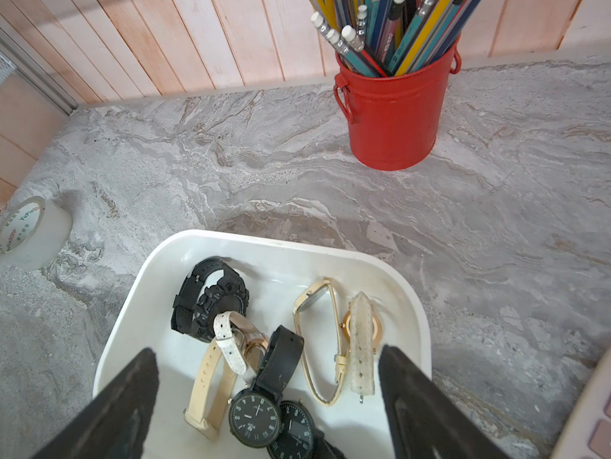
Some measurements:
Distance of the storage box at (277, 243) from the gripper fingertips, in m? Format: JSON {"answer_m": 0.148}
